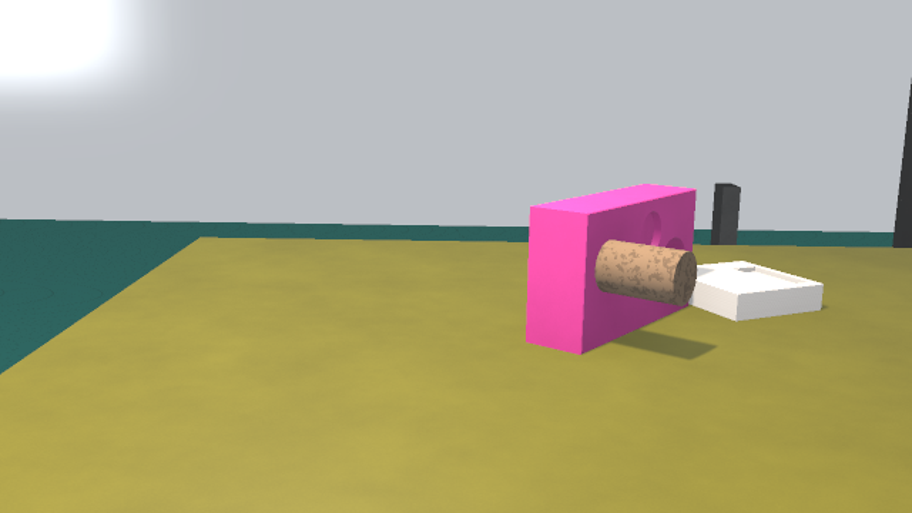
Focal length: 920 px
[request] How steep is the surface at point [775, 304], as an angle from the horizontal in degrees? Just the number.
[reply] 90
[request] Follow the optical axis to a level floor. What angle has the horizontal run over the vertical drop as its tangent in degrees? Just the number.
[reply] 78
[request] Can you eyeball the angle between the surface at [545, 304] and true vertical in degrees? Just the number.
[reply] 0
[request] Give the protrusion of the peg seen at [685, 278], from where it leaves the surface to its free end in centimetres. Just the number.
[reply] 4.3
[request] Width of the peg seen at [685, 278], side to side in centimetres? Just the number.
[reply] 2.8
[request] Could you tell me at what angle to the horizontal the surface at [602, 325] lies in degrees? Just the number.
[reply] 90
